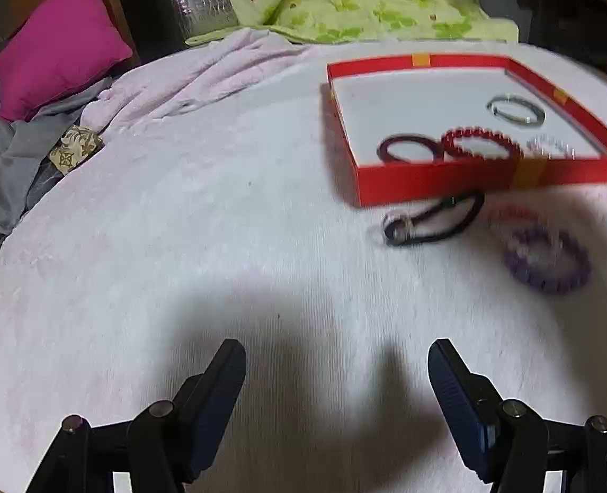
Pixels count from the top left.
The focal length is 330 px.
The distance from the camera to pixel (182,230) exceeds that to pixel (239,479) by 12.7 cm.
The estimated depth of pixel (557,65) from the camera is 40.3 cm.
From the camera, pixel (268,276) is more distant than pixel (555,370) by 8.2 cm.
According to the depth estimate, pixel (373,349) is 15.5 cm from the camera.
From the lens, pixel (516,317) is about 14.3 cm away.
